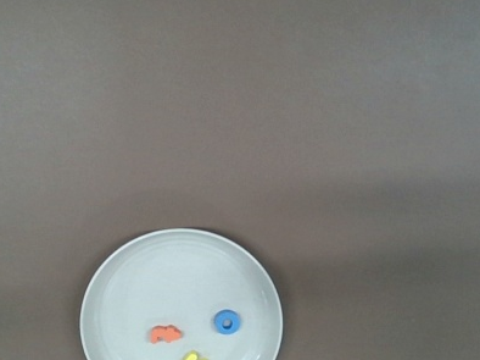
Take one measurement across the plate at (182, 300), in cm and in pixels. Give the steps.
Physical size ≈ 19.8 cm
Edge pixels: (81, 324), (282, 324)
Size in pixels = 282 - 81 = 201 px
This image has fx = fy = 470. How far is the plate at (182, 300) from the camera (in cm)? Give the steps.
Depth = focal length × physical size / size in pixels = 470 × 19.8 / 201 = 46.3 cm
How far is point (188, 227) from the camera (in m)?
0.470
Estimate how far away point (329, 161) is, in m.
0.459
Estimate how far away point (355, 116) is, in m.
0.452
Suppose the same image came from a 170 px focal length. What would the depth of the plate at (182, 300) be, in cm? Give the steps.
Depth = focal length × physical size / size in pixels = 170 × 19.8 / 201 = 16.7 cm
